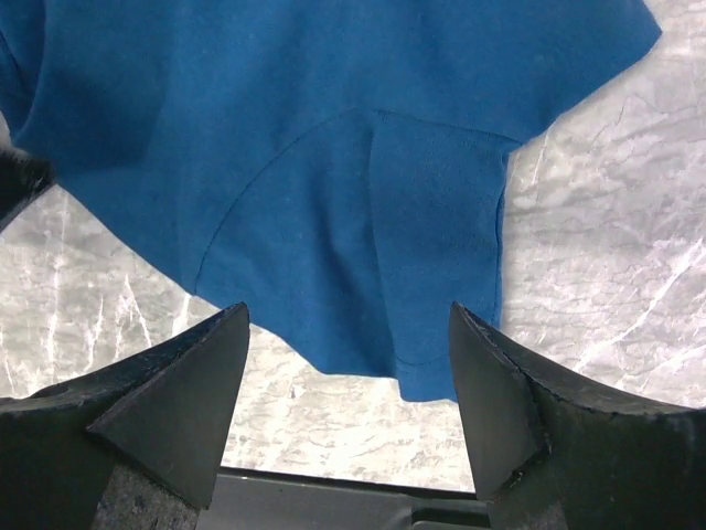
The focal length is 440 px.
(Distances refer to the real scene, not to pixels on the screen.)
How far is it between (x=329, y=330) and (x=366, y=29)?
148 mm

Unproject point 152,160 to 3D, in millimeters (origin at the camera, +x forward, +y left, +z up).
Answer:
(220, 107, 52)

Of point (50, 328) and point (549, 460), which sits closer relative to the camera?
point (549, 460)

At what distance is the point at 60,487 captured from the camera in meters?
0.061

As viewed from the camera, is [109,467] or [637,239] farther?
[637,239]

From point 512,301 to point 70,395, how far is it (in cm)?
19.4

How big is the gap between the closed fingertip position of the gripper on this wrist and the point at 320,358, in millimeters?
103

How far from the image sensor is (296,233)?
0.731ft

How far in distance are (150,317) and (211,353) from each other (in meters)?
0.172

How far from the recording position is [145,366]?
0.301 ft

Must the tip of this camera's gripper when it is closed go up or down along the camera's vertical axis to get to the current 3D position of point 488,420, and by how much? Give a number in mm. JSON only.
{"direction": "down", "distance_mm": 18}

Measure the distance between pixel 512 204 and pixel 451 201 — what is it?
0.028 metres

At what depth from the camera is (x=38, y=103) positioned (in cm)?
21.3

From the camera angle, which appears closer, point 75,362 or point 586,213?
point 586,213

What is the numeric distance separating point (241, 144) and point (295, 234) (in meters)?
0.051

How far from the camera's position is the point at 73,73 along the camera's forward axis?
20.7cm

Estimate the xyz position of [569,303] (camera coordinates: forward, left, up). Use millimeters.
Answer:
(216, -104, -20)

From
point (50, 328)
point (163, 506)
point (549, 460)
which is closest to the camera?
point (549, 460)

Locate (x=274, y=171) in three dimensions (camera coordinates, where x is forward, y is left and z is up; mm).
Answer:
(212, 43, 45)

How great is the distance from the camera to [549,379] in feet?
0.275

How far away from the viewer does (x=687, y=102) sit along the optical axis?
17.4cm

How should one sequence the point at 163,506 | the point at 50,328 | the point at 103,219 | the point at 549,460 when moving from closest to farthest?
the point at 549,460 < the point at 163,506 < the point at 103,219 < the point at 50,328

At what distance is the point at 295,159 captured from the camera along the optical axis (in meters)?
0.208

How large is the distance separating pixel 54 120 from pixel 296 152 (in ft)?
0.411

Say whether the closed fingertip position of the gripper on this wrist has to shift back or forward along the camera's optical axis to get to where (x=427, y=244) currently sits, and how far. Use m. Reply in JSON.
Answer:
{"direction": "forward", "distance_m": 0.064}

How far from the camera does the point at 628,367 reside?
22.4 cm

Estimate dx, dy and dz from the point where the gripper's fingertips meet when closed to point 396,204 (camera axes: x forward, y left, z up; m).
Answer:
(0.059, -0.022, 0.046)
